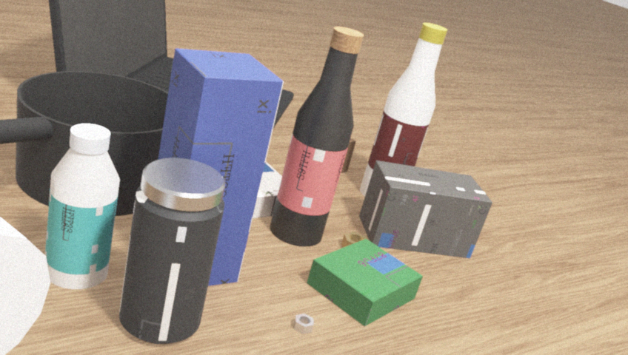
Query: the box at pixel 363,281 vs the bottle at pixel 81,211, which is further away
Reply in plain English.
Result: I think the box.
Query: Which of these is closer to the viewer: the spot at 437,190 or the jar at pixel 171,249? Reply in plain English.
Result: The jar at pixel 171,249 is the nearer one.
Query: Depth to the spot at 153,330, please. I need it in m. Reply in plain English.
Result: Close to 0.507 m.
